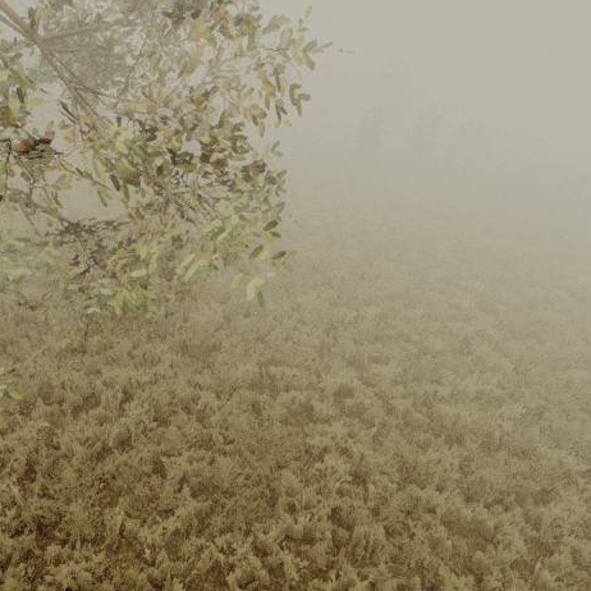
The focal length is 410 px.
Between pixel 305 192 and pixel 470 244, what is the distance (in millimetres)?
7173

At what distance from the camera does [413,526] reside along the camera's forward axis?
632 centimetres

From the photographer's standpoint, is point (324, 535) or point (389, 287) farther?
point (389, 287)

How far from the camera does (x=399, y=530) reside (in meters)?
5.86

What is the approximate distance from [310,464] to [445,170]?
2555 cm

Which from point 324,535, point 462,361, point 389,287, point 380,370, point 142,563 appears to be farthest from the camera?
point 389,287

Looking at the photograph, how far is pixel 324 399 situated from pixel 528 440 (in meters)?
3.60

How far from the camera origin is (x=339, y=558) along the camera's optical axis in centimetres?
540

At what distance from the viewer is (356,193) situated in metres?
19.9

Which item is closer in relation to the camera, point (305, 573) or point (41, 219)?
point (305, 573)

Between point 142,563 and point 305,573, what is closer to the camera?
point 142,563

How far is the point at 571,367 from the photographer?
33.4 ft

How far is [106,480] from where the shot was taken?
584 cm

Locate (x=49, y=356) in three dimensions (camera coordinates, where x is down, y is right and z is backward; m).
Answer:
(1.14, -4.63, -7.25)

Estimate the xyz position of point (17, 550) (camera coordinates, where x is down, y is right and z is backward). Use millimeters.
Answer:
(3011, -3293, -4598)

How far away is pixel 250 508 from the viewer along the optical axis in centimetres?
559

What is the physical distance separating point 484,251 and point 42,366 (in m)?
15.6

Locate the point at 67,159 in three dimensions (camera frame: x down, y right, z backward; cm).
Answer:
(-653, -1095, -1826)

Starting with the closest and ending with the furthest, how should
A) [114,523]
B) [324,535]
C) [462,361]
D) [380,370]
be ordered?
[114,523]
[324,535]
[380,370]
[462,361]

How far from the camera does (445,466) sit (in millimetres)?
6764
